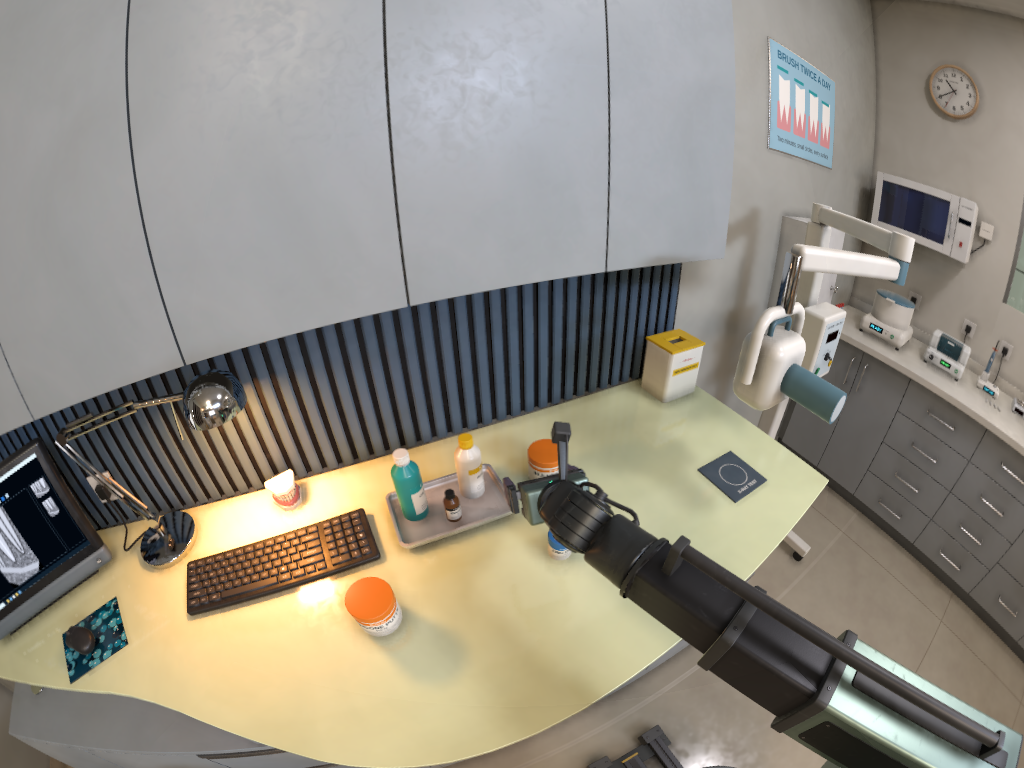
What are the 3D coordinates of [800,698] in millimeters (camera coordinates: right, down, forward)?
(267, 291, 233)

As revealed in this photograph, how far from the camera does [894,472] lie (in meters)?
1.381

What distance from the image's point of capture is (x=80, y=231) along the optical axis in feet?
1.158

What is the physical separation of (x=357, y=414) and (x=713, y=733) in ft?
5.050

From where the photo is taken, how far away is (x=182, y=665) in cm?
44.7

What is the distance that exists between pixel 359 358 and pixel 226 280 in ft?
1.164

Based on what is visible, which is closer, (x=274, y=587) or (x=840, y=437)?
(x=274, y=587)

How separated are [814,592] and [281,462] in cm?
208.9

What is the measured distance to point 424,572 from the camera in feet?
2.264

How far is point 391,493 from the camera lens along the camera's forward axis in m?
0.842

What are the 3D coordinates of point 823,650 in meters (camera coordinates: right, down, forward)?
(0.302, 0.258, 0.256)

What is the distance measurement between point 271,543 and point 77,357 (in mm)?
532

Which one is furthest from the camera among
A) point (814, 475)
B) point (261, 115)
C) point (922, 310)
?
point (922, 310)

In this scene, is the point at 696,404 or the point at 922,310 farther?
the point at 922,310

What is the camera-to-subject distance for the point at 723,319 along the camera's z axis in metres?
1.347

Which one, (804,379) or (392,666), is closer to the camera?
(392,666)

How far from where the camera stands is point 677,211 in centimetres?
83.4

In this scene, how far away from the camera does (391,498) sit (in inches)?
33.19

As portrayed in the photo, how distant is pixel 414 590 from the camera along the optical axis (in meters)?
0.656

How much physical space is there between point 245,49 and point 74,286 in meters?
0.463

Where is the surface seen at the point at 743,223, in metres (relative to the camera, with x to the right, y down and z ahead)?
(0.789, -0.547, 1.174)

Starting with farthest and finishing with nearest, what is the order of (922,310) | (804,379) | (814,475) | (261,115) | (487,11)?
(922,310), (814,475), (804,379), (487,11), (261,115)

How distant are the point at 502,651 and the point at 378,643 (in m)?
0.206
